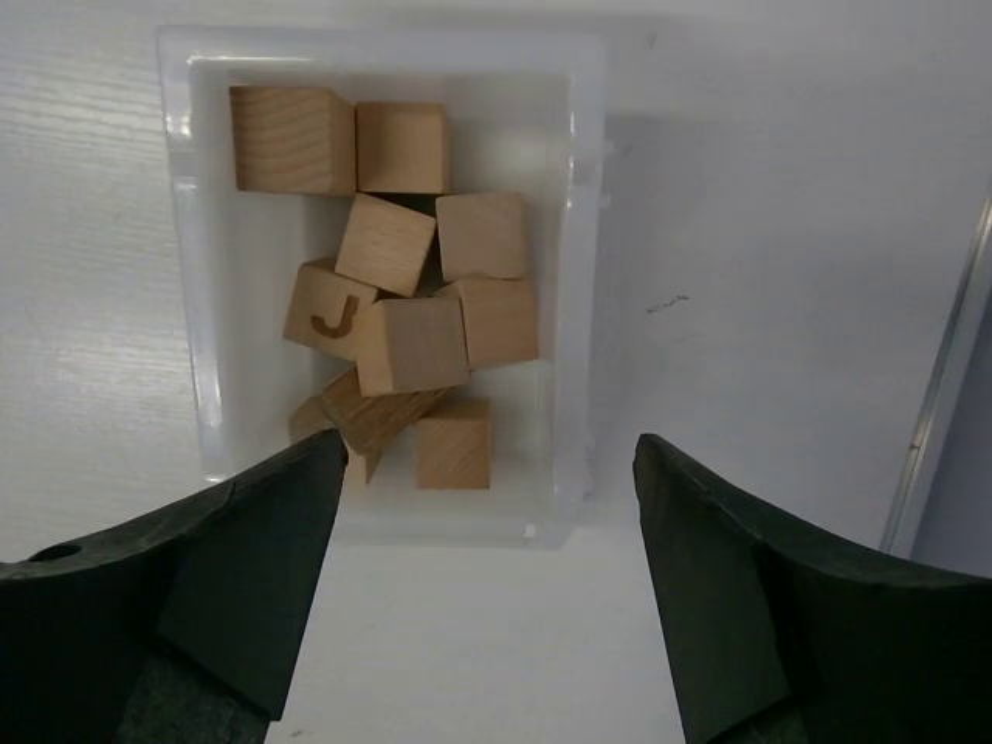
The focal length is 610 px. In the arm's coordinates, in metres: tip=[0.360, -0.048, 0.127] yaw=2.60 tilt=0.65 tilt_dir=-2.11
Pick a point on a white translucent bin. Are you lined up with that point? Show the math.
White translucent bin: pixel (521, 93)
Going straight down, the gripper lands at: (496, 375)
Gap right in the image ≈ 0.009 m
Gap up in the image ≈ 0.094 m
Image right, in the arm's axes = (cos(yaw), sin(yaw)) = (cos(2.60), sin(2.60)) = (-0.857, 0.516)
Image up, in the arm's axes = (-sin(yaw), cos(yaw)) = (-0.516, -0.857)
Move = gap right × image right + gap up × image up = 0.009 × (-0.857, 0.516) + 0.094 × (-0.516, -0.857) = (-0.056, -0.076) m
Goal = tip + move = (0.360, -0.048) + (-0.056, -0.076) = (0.304, -0.124) m
Length of the move = √((-0.056)² + (-0.076)²) = 0.094 m
Lined up (within 0.02 m)? 0.094 ≥ 0.02, so no
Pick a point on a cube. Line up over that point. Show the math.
Cube: pixel (295, 132)
Going straight down, the gripper lands at: (496, 375)
Gap right in the image ≈ -0.060 m
Gap up in the image ≈ 0.080 m
Image right, in the arm's axes = (cos(yaw), sin(yaw)) = (cos(2.60), sin(2.60)) = (-0.857, 0.516)
Image up, in the arm's axes = (-sin(yaw), cos(yaw)) = (-0.516, -0.857)
Move = gap right × image right + gap up × image up = -0.060 × (-0.857, 0.516) + 0.080 × (-0.516, -0.857) = (0.010, -0.100) m
Goal = tip + move = (0.360, -0.048) + (0.010, -0.100) = (0.370, -0.148) m
Length of the move = √(0.010² + (-0.100)²) = 0.100 m
Lined up already (within 0.02 m)? 0.100 ≥ 0.02, so no
